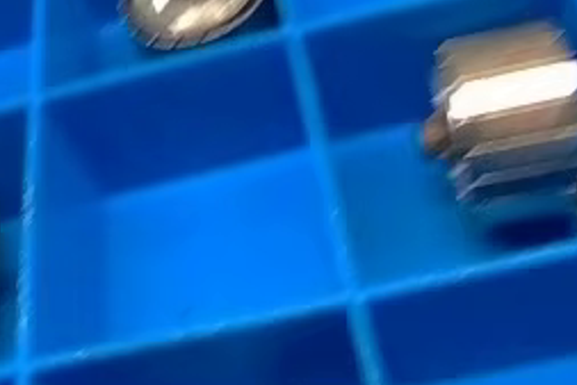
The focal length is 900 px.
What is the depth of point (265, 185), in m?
0.188
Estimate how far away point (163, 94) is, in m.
0.177
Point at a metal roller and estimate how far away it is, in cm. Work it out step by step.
Pixel: (512, 126)
Edges: (491, 32), (525, 216)
Span in the image = sqrt((525 - 491)^2 + (216 - 32)^2) = 187 px
True span: about 3.3 cm
Depth = focal length * true span / span in the image = 900 * 3.3 / 187 = 15.9 cm
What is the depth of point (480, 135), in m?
0.152
